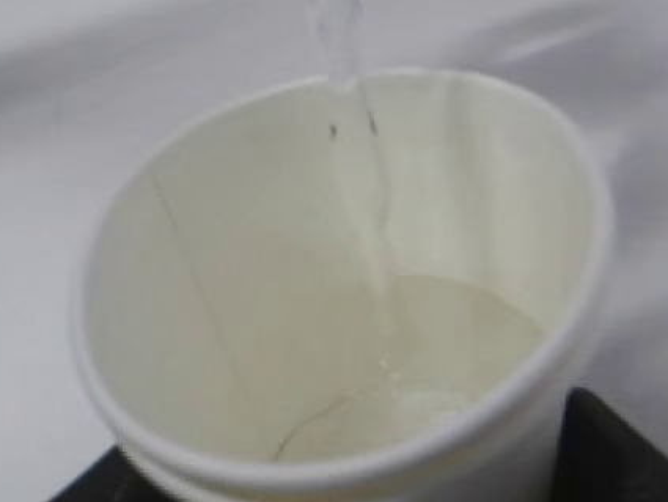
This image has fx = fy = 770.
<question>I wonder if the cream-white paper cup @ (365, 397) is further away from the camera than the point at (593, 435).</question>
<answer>Yes.</answer>
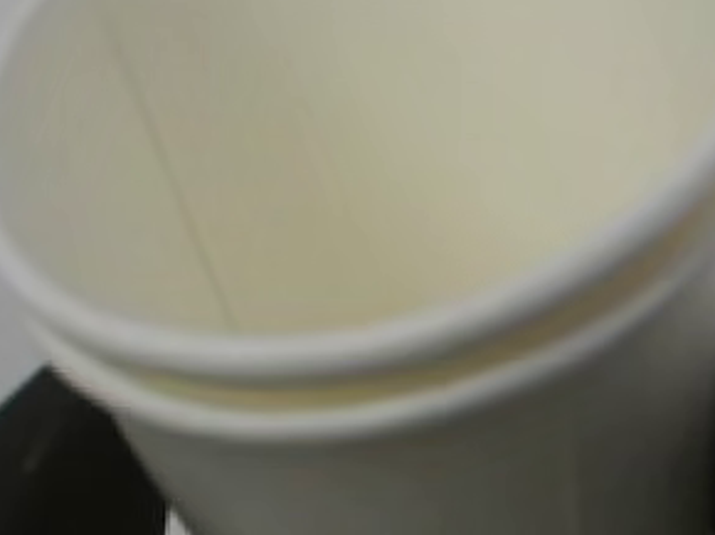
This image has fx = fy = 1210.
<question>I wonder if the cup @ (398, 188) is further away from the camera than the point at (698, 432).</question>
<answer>Yes.</answer>
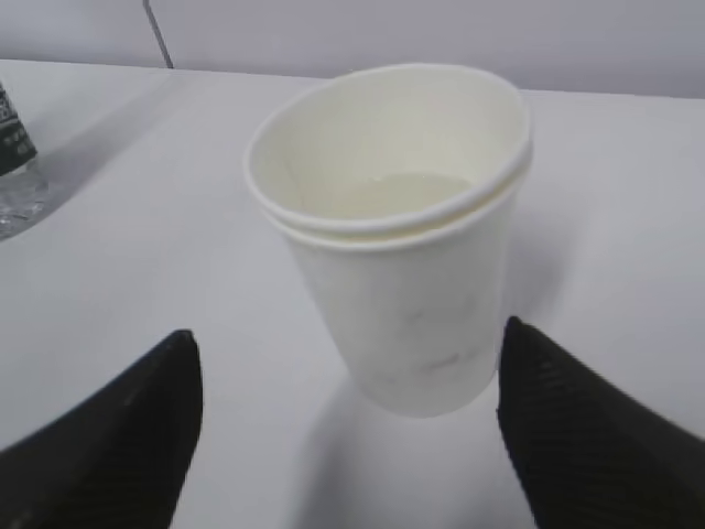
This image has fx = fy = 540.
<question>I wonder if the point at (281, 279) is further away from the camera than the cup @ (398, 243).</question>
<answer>Yes.</answer>
